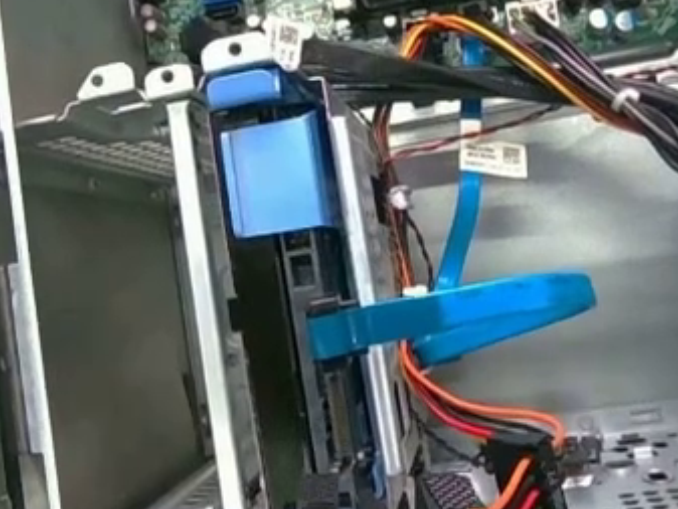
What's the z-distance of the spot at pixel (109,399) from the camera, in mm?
262 mm
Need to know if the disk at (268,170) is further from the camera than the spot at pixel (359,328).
yes
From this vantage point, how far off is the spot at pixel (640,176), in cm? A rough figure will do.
33 cm
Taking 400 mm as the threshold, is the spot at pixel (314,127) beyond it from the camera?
no
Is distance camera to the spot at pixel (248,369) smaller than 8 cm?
no
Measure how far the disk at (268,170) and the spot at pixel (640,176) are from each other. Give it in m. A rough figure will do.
0.20 m
